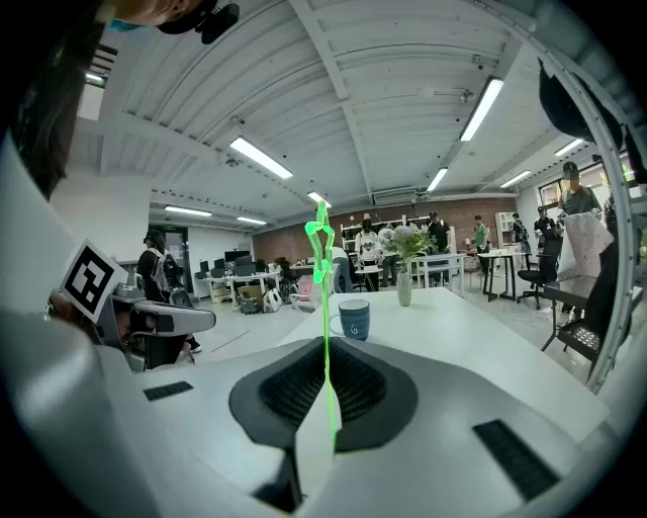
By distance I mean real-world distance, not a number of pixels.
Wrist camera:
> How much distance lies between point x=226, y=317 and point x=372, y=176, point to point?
~5.90 m
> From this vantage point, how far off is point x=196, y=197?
~3.85 m
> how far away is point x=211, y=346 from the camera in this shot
~2.15 m
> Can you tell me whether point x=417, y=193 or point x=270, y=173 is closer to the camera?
point x=270, y=173
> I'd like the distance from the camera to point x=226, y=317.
~3.61 m
